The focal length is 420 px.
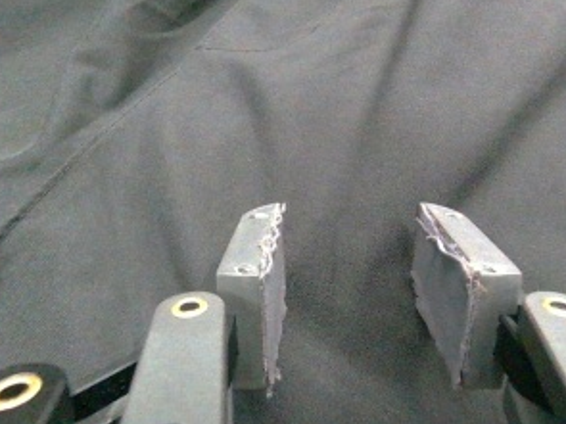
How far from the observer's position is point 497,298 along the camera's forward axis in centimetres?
7.0

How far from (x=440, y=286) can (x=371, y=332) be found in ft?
0.141

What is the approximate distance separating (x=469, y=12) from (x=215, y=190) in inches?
5.59

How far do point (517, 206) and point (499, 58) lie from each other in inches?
2.83

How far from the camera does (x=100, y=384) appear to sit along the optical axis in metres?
0.065

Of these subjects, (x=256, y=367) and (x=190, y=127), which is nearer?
(x=256, y=367)

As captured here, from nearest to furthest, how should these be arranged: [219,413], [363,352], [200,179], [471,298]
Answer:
1. [219,413]
2. [471,298]
3. [363,352]
4. [200,179]

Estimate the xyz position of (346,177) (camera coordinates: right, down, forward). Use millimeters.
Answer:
(25, -13, 160)

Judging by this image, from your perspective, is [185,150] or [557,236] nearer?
[557,236]

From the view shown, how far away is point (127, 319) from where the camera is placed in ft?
0.506

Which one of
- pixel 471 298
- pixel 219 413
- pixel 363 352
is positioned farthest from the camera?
pixel 363 352

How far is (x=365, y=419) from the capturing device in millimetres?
125

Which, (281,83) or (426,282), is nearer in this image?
(426,282)

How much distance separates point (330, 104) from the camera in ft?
0.577

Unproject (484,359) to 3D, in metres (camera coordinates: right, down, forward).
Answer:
(0.037, 0.027, 0.073)

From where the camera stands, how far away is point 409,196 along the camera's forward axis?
152 millimetres

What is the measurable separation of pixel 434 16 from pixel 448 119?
0.198ft

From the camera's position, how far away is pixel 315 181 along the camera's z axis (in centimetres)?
16.2

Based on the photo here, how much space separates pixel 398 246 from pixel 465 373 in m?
0.067

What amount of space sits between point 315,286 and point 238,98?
0.097 m

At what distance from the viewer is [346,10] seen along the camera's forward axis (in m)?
0.205

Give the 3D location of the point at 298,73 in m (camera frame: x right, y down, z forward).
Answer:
(0.007, -0.062, 0.188)

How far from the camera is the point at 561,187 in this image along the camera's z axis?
0.142 m
